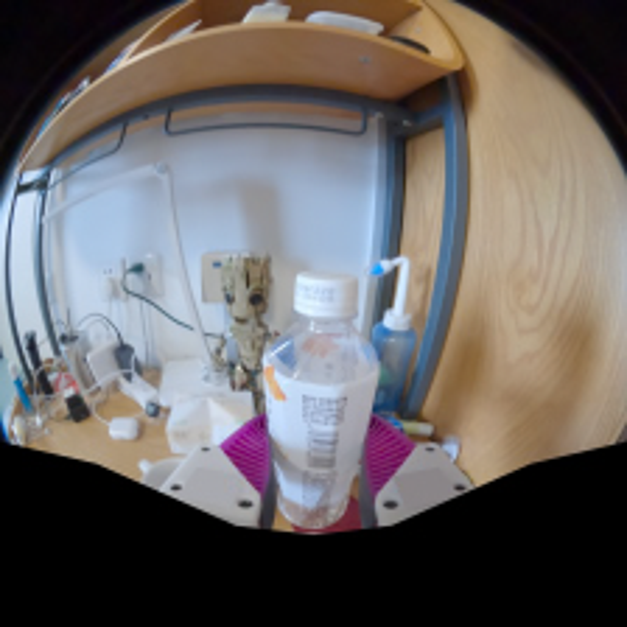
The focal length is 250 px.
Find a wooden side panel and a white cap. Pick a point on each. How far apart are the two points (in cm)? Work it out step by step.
Wooden side panel: at (519, 253), depth ≈ 17.9 cm
White cap: at (326, 292), depth ≈ 9.2 cm
Gap across the image ≈ 21.5 cm
Depth gap = 17.9 − 9.2 = 8.7 cm
Distance = √(gap across the image² + depth gap²) = √(21.5² + 8.7²) = 23.2 cm
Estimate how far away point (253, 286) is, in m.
0.28
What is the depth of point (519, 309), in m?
0.19
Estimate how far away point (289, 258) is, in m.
0.44
